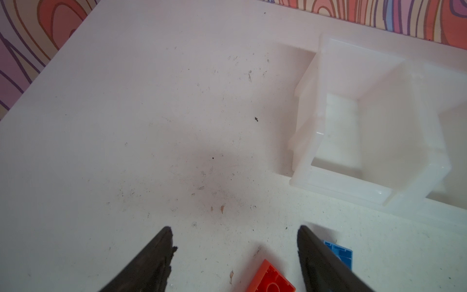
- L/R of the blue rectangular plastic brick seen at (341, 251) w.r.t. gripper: right
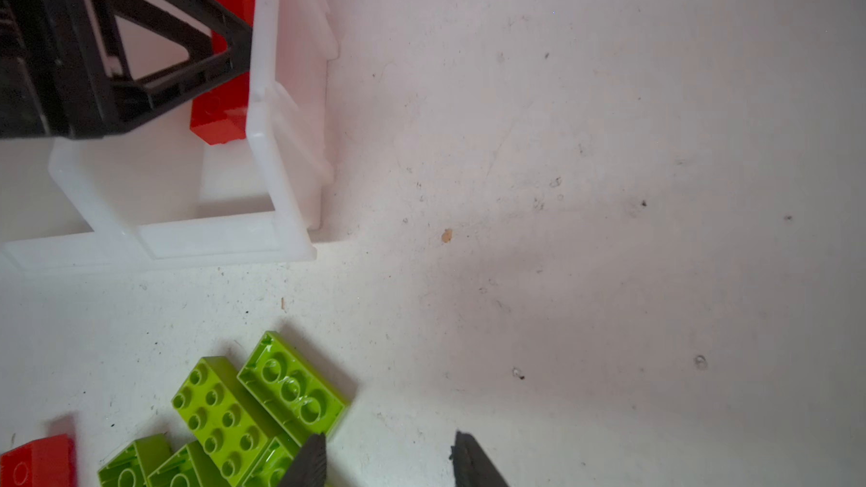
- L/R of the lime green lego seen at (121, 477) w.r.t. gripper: left
